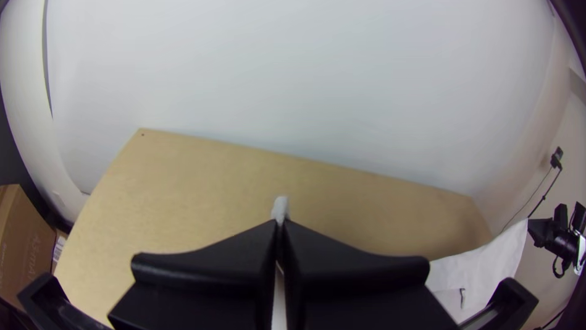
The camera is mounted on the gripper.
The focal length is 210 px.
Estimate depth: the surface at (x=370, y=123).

Its depth is about 48.3 cm.

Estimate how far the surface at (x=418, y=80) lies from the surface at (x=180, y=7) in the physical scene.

Best guess: 52.6 cm.

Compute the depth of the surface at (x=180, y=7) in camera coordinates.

Estimated at 26.6 cm.

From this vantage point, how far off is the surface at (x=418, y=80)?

Somewhere near 41.3 cm.

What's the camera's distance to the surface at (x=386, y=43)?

The camera is 35.6 cm from the surface at (x=386, y=43).

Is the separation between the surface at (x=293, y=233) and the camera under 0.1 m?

Yes

